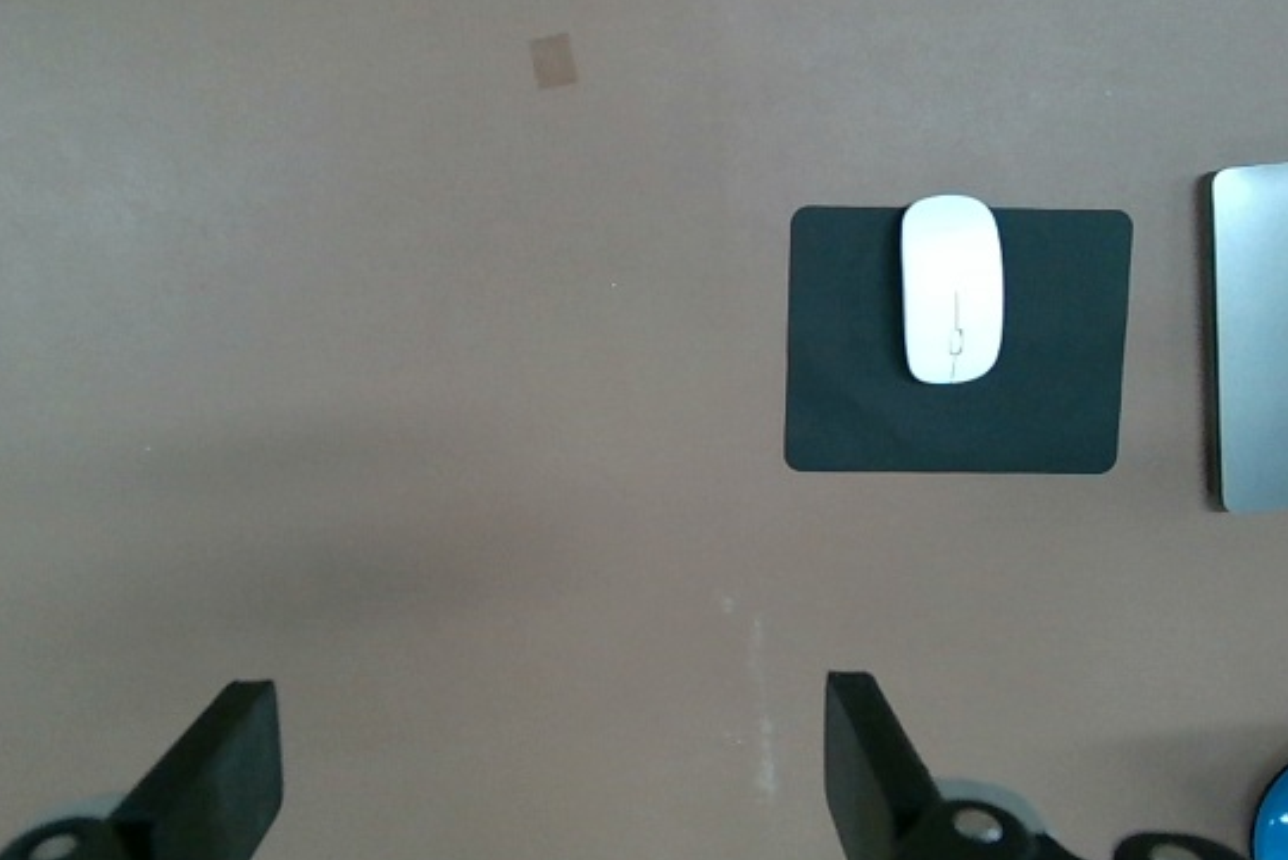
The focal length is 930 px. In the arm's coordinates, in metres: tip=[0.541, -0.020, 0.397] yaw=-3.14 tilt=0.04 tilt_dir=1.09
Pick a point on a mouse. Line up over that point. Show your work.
Mouse: at (953, 256)
Going straight down, the gripper lands at: (611, 363)
Offset right in the image ~ 0.201 m
Offset up in the image ~ 0.063 m
Image right, in the arm's axes = (cos(yaw), sin(yaw)) = (cos(-3.14), sin(-3.14)) = (-1.000, -0.002)
Image up, in the arm's axes = (-sin(yaw), cos(yaw)) = (0.002, -1.000)
Move = offset right * image right + offset up * image up = 0.201 * (-1.000, -0.002) + 0.063 * (0.002, -1.000) = (-0.201, -0.063) m
New position = tip + move = (0.541, -0.020) + (-0.201, -0.063) = (0.340, -0.083) m
Length of the move = sqrt((-0.201)**2 + (-0.063)**2) = 0.211 m
Lined up already (within 0.02 m)? 0.211 >= 0.02, so no
